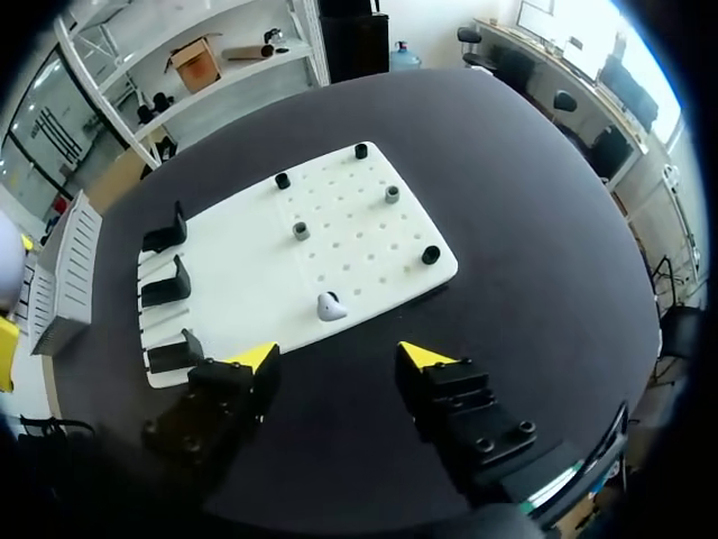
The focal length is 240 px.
How far away from the viewer does the surface at (350, 185) sit? [inches] Number only.
Answer: 8.1
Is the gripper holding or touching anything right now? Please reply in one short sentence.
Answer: The gripper doesn't appear to be holding anything.
For this image, determine the depth of the single white earbud seen at (328, 307). [inches] Number only.
Answer: 5.2
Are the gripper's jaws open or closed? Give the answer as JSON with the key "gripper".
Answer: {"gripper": "open"}
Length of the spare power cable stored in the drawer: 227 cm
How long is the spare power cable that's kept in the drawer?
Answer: 227 cm
Give me the direct distance from the single white earbud seen at (328, 307) to the board seen at (359, 240). [inches] Number only.
Answer: 2.8
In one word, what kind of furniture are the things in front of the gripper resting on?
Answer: Table
Looking at this photo, what's the depth of the board seen at (359, 240)? [inches] Number only.
Answer: 7.2
